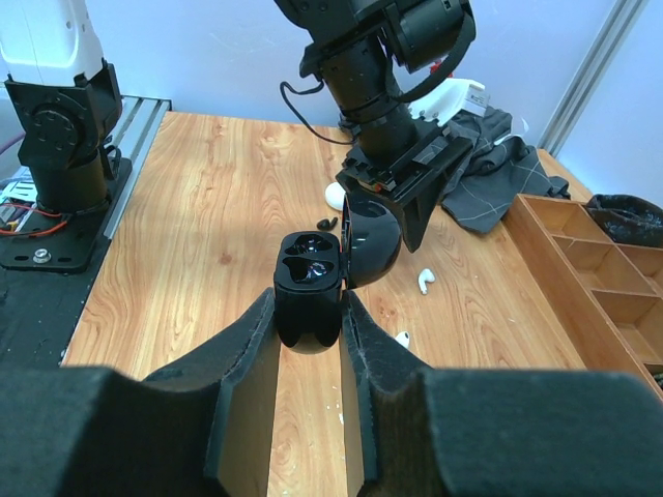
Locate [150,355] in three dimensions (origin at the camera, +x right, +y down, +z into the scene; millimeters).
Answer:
(-142, 88, 320)

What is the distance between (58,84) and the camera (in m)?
0.324

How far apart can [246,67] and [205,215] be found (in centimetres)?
31.9

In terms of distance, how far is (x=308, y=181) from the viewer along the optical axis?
555mm

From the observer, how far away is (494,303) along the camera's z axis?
17.03 inches

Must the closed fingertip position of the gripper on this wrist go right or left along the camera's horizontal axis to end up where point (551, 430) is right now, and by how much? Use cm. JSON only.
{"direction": "right", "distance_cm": 2.4}

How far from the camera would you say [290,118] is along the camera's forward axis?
714mm

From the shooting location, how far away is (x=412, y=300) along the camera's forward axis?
41.6cm

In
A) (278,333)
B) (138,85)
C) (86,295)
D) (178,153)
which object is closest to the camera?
(278,333)

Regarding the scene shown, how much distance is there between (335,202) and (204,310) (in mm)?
220

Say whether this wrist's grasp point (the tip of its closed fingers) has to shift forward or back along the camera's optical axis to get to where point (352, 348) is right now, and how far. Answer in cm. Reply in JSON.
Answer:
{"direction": "back", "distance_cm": 5.8}

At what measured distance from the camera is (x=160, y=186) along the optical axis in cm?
49.2

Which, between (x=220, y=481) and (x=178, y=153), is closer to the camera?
(x=220, y=481)

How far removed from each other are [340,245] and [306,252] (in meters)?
0.012

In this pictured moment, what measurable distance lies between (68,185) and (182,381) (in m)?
0.398

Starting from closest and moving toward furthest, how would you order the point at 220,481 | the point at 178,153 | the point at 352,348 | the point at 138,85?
the point at 220,481 < the point at 352,348 < the point at 178,153 < the point at 138,85

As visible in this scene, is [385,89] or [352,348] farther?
[385,89]

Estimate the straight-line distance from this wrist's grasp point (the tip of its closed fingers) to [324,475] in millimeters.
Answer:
186

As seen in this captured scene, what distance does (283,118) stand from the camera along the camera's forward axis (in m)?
0.715

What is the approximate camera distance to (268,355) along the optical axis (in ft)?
0.352

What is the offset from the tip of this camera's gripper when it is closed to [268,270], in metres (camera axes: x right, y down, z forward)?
(-0.055, 0.006, 0.265)

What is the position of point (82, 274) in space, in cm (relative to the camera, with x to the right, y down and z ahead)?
(-22.6, 2.7, 36.8)

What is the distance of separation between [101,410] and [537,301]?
485 millimetres

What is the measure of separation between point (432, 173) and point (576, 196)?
435 millimetres

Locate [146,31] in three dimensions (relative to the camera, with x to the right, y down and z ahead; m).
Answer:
(-0.275, -0.324, 0.603)

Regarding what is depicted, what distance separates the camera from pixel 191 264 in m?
0.403

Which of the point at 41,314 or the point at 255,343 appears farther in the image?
the point at 41,314
